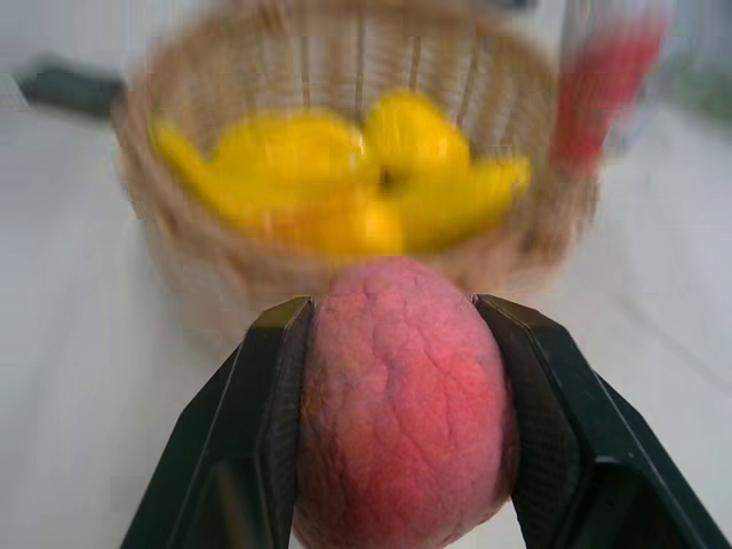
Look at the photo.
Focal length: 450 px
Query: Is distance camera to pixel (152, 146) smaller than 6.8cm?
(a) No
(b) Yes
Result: a
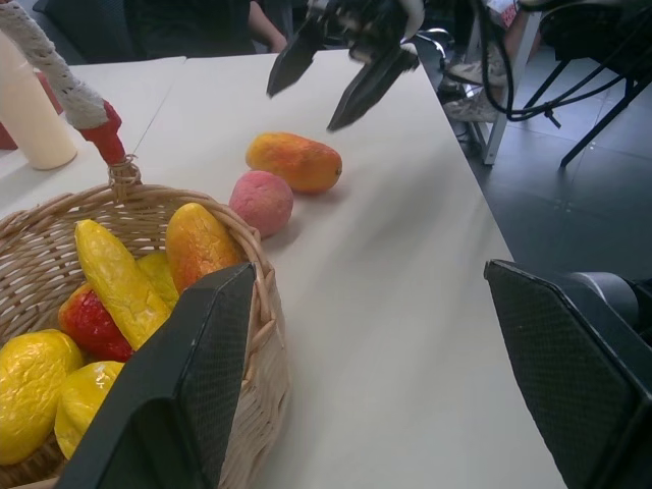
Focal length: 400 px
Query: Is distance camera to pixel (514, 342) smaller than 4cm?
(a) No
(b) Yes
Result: a
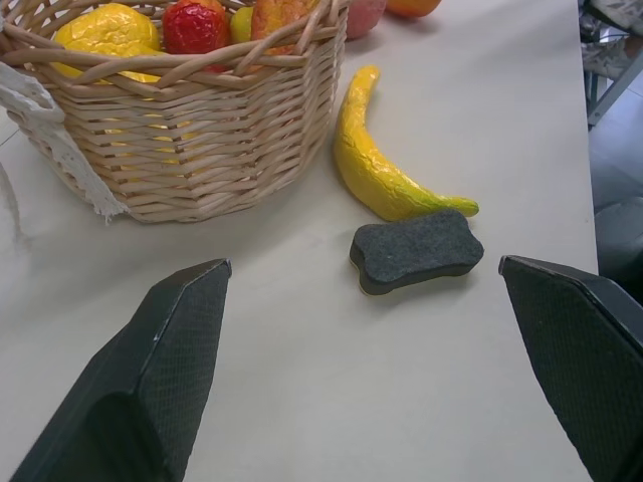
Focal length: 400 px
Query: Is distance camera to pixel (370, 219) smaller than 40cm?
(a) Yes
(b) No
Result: a
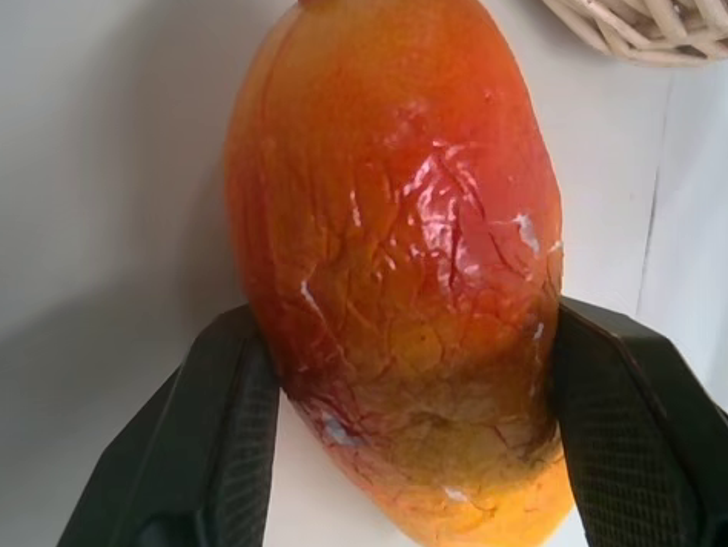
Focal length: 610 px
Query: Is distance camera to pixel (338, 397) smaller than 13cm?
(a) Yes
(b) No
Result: a
